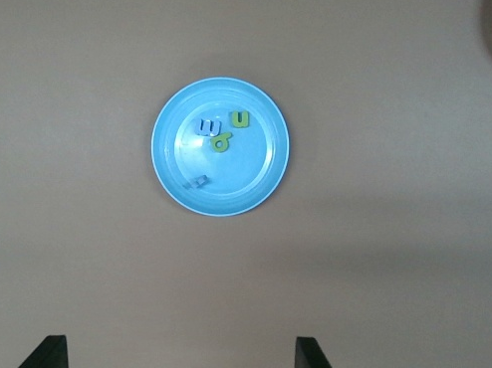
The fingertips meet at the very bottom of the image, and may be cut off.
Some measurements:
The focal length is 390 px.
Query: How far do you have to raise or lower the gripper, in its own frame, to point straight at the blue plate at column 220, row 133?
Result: Up 14.3 centimeters.
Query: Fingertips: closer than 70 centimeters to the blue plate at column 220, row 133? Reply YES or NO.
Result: YES.
